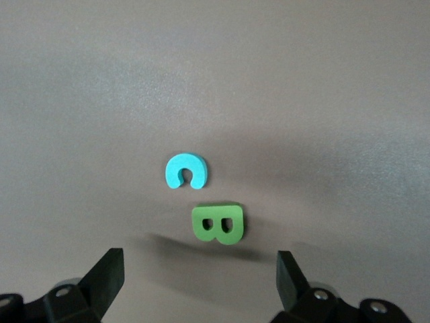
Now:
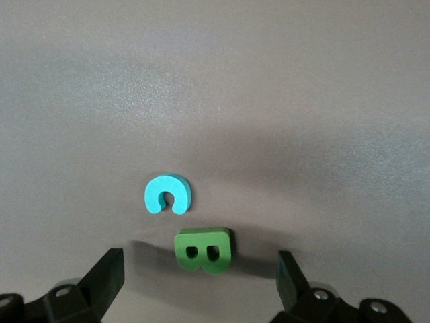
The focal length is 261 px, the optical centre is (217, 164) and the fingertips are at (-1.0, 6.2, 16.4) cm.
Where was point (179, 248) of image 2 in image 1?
[196, 220]
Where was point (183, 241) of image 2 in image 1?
[199, 213]
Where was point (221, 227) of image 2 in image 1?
[234, 202]
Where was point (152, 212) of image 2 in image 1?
[172, 187]
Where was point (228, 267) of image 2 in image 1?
[240, 238]
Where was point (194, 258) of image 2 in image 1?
[209, 230]
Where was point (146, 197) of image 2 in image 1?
[166, 173]
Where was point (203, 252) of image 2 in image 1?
[218, 224]
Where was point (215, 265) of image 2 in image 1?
[228, 236]
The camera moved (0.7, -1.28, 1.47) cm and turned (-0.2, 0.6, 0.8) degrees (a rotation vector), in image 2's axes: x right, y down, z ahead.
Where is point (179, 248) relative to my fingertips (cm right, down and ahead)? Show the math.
Match in image 1: (196, 220)
Lens distortion: small
Corrected for the turn = (196, 220) rotated by (0.2, -0.6, -0.8) degrees = (194, 219)
Disparity in y = 219 - 248 = -29 px
Pixels from centre = 219 - 164 = 55 px
Depth = (focal length · move down - pixels from centre · move ahead) / disparity = (261 · (-1.28) - 55 · 1.47) / (-29) = (-334.08 - 80.85) / (-29) = -414.93 / (-29) = 14.3 cm
Right of the camera = (x - centre x) · depth / focal length = (179 - 217) · 14.3 / 261 = -2.1 cm
Down from the camera = (y - centre y) · depth / focal length = (248 - 164) · 14.3 / 261 = 4.6 cm
From the fingertips = (right, down, depth) - fingertips = (-2.1, 4.6, 14.3) - (-1.0, 6.2, 16.4) = (-1.1, -1.6, -2.1) cm
Is that point where the fingertips would close? maybe
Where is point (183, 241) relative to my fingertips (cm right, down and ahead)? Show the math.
Match in image 1: (199, 213)
Lens distortion: small
Corrected for the turn = (199, 213) rotated by (0.2, -0.6, -0.8) degrees = (197, 212)
Disparity in y = 212 - 241 = -29 px
Pixels from centre = 212 - 164 = 48 px
Depth = (focal length · move down - pixels from centre · move ahead) / disparity = (261 · (-1.28) - 48 · 1.47) / (-29) = (-334.08 - 70.56) / (-29) = -404.64 / (-29) = 14.0 cm
Right of the camera = (x - centre x) · depth / focal length = (183 - 217) · 14.0 / 261 = -1.8 cm
Down from the camera = (y - centre y) · depth / focal length = (241 - 164) · 14.0 / 261 = 4.1 cm
From the fingertips = (right, down, depth) - fingertips = (-1.8, 4.1, 14.0) - (-1.0, 6.2, 16.4) = (-0.8, -2.1, -2.4) cm
Is that point where the fingertips would close? no
